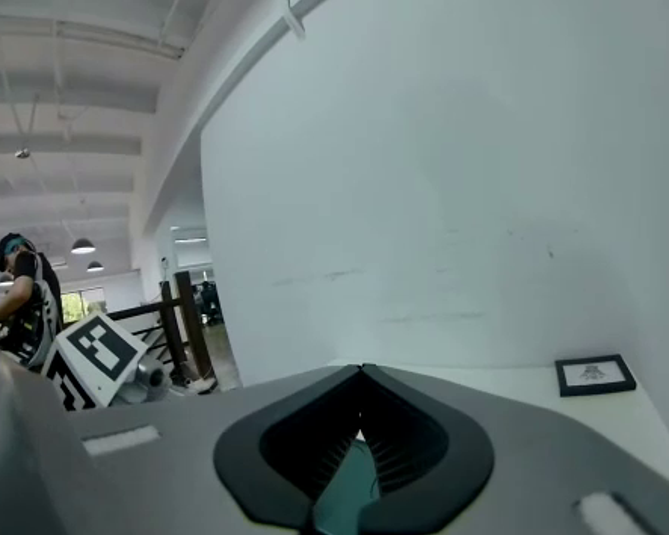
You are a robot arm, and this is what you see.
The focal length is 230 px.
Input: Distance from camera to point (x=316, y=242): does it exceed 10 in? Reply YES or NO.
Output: YES
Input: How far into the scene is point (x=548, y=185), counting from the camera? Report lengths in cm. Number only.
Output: 31.7
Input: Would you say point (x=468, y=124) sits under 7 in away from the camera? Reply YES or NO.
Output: NO
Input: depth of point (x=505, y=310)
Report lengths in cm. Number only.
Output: 41.3
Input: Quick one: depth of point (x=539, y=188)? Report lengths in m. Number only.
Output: 0.330
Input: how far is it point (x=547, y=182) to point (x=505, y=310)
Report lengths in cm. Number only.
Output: 28.6
